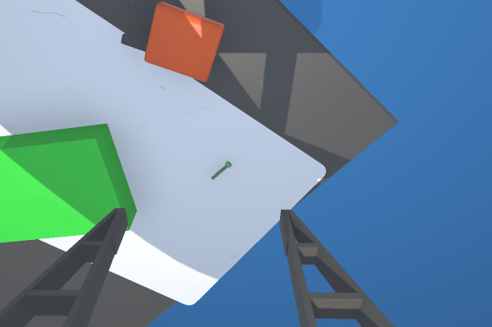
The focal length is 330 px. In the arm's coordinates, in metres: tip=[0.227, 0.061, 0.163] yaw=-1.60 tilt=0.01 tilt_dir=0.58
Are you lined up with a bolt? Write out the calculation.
Bolt: pixel (222, 170)
Spot straight below the gripper: (216, 102)
Gap right in the picture ≈ 0.005 m
Gap up in the picture ≈ -0.061 m
Picture right, in the arm's axes = (cos(yaw), sin(yaw)) = (cos(-1.60), sin(-1.60)) = (-0.029, -1.000)
Picture up, in the arm's axes = (-sin(yaw), cos(yaw)) = (1.000, -0.029)
Move = gap right × picture right + gap up × picture up = 0.005 × (-0.029, -1.000) + (-0.061) × (1.000, -0.029) = (-0.061, -0.003) m
Goal = tip + move = (0.227, 0.061) + (-0.061, -0.003) = (0.166, 0.058) m
Distance to move = √((-0.061)² + (-0.003)²) = 0.061 m
Lined up (within 0.02 m)? 0.061 ≥ 0.02, so no
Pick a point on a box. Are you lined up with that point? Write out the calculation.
Box: pixel (39, 185)
Spot straight below the gripper: (216, 102)
Gap right in the picture ≈ -0.140 m
Gap up in the picture ≈ -0.062 m
Picture right, in the arm's axes = (cos(yaw), sin(yaw)) = (cos(-1.60), sin(-1.60)) = (-0.029, -1.000)
Picture up, in the arm's axes = (-sin(yaw), cos(yaw)) = (1.000, -0.029)
Move = gap right × picture right + gap up × picture up = -0.140 × (-0.029, -1.000) + (-0.062) × (1.000, -0.029) = (-0.058, 0.142) m
Goal = tip + move = (0.227, 0.061) + (-0.058, 0.142) = (0.169, 0.203) m
Distance to move = √((-0.058)² + 0.142²) = 0.153 m
Lined up (within 0.02 m)? 0.153 ≥ 0.02, so no
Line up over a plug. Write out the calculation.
Plug: pixel (178, 39)
Spot straight below the gripper: (216, 102)
Gap right in the picture ≈ -0.023 m
Gap up in the picture ≈ 0.049 m
Picture right, in the arm's axes = (cos(yaw), sin(yaw)) = (cos(-1.60), sin(-1.60)) = (-0.029, -1.000)
Picture up, in the arm's axes = (-sin(yaw), cos(yaw)) = (1.000, -0.029)
Move = gap right × picture right + gap up × picture up = -0.023 × (-0.029, -1.000) + 0.049 × (1.000, -0.029) = (0.050, 0.022) m
Goal = tip + move = (0.227, 0.061) + (0.050, 0.022) = (0.277, 0.083) m
Distance to move = √(0.050² + 0.022²) = 0.055 m
Lined up already (within 0.02 m)? 0.055 ≥ 0.02, so no
